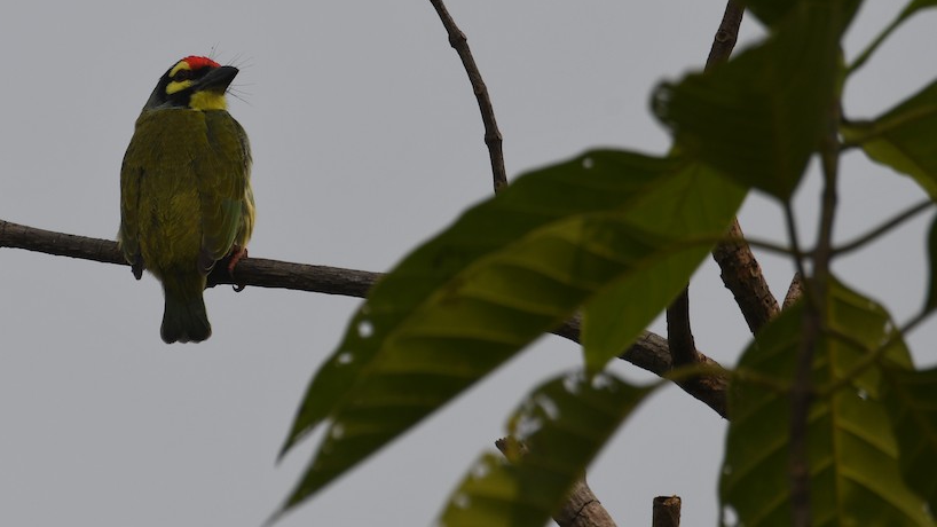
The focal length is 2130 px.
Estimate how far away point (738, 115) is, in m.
0.978
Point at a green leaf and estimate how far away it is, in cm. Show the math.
Position in the image: (495, 292)
Opposite edges: (284, 449), (680, 160)
Size in pixels = √((680 - 284)² + (449 - 160)²) = 490 px
Real size ≈ 24.0 cm
Depth = focal length · real size / size in pixels = 2130 · 24.0 / 490 = 104.3 cm
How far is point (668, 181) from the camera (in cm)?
108.0
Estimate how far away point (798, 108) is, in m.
0.973
